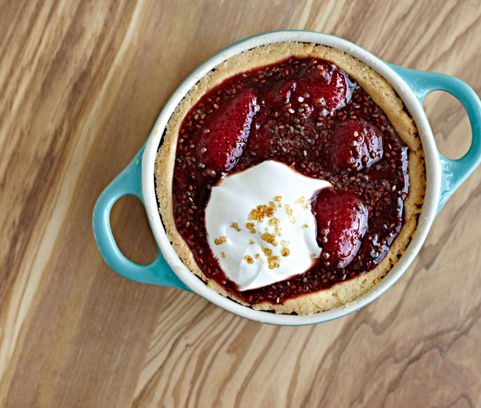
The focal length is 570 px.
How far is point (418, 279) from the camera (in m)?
0.24
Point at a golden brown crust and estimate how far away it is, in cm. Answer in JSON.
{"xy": [378, 98], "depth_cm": 21.4}
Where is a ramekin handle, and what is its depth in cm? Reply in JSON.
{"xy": [109, 242], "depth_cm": 21.5}
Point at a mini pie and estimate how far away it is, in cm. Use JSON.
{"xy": [313, 144], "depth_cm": 21.1}
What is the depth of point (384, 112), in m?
0.21
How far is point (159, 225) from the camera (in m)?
0.21
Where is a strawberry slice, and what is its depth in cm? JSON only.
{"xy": [227, 132], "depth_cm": 20.7}
